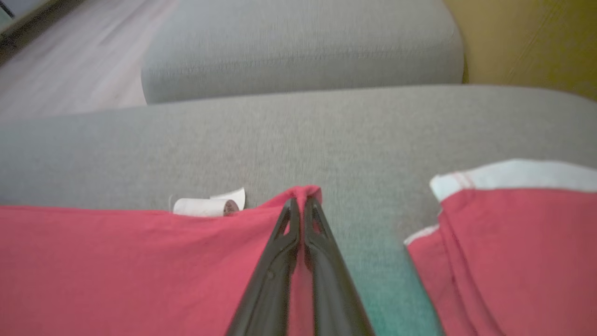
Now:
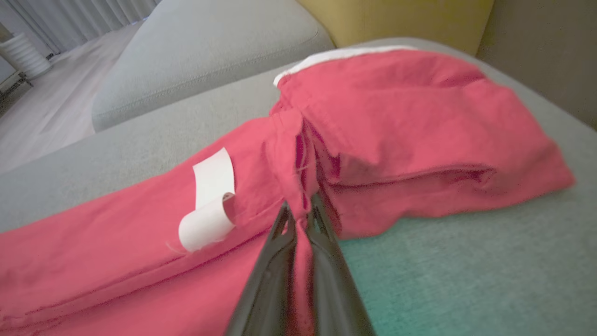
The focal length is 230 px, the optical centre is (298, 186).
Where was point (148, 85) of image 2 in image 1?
[214, 49]
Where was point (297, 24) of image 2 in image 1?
[427, 15]
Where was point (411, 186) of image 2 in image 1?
out of view
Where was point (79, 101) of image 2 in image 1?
[138, 17]
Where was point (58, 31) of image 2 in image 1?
out of view
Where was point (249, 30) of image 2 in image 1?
[360, 5]
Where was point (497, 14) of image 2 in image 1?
out of view
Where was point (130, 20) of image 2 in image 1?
out of view
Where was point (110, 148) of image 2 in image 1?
[148, 171]
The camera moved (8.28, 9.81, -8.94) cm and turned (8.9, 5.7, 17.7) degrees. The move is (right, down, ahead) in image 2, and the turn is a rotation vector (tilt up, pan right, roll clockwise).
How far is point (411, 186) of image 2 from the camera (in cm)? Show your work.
Same point in image 1: out of view, so can't triangulate
Estimated depth ≈ 13.6 cm
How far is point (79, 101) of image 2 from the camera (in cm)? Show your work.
Same point in image 1: (138, 17)
Lens distortion: too large to triangulate
Estimated depth ≈ 146.1 cm
